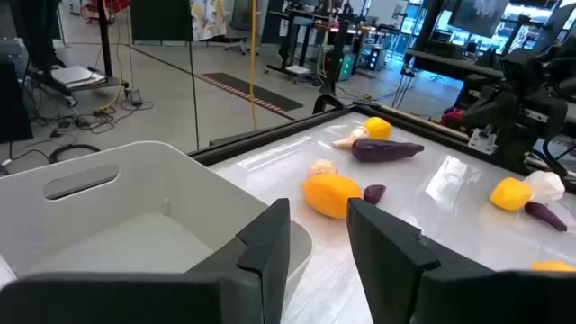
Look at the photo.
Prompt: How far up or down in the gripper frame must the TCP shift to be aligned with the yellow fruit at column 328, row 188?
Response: The gripper's vertical error to the yellow fruit at column 328, row 188, expressed in its own frame, is 9.0 centimetres down.

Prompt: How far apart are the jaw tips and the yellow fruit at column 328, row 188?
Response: The Euclidean distance from the gripper fingertips to the yellow fruit at column 328, row 188 is 24.2 centimetres.

